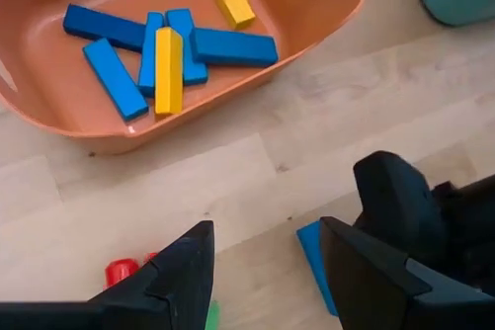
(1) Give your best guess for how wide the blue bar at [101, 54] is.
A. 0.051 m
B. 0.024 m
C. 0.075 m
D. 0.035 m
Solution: B
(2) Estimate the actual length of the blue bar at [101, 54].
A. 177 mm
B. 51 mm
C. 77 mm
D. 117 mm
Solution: C
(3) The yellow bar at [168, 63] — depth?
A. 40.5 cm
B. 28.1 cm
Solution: B
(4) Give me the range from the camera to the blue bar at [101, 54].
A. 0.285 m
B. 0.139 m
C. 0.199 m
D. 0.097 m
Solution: A
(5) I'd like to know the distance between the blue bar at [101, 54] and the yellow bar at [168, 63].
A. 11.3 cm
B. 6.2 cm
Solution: B
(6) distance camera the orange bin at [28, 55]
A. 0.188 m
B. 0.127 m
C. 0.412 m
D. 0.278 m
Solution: D
